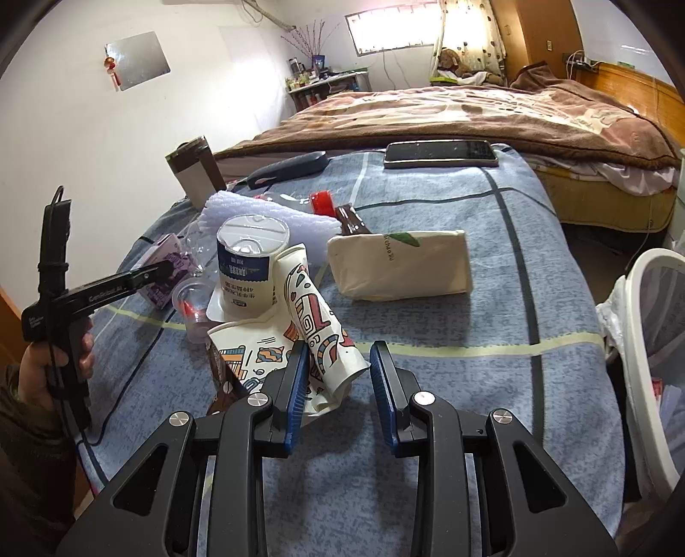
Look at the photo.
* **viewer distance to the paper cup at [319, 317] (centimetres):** 11.5
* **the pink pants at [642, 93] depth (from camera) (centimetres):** not in the image
